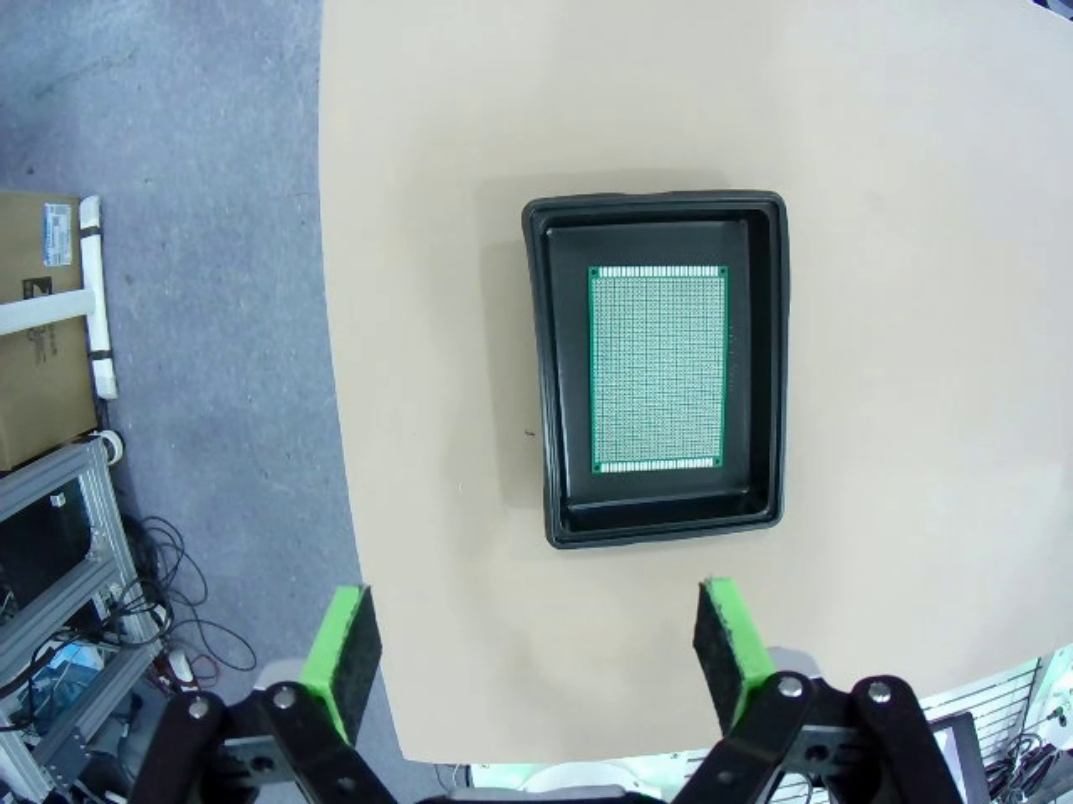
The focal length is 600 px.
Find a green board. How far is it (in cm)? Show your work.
Pixel: (658, 317)
Edges: (658, 267), (661, 470)
Span in pixels = sqrt((661 - 658)^2 + (470 - 267)^2) = 203 px
Actual span: about 11.8 cm
Distance = focal length * actual span / span in pixels = 600 * 11.8 / 203 = 34.9 cm
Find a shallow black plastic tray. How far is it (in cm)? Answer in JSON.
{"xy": [728, 226], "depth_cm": 31.5}
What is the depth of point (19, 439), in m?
0.933
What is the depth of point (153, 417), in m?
1.253
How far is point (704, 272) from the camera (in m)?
0.323
